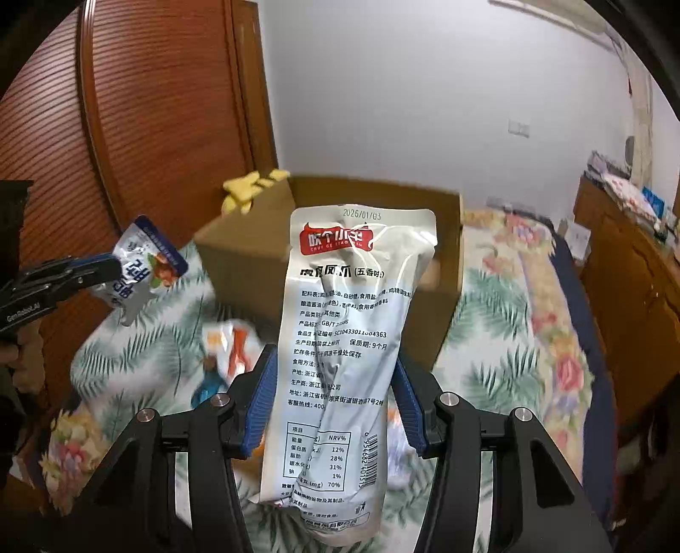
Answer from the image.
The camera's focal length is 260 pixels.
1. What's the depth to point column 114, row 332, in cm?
33.5 cm
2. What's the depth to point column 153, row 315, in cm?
36.5 cm
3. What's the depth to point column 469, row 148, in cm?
150.4 cm
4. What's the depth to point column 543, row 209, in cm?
148.9 cm
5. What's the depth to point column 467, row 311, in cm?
33.2 cm
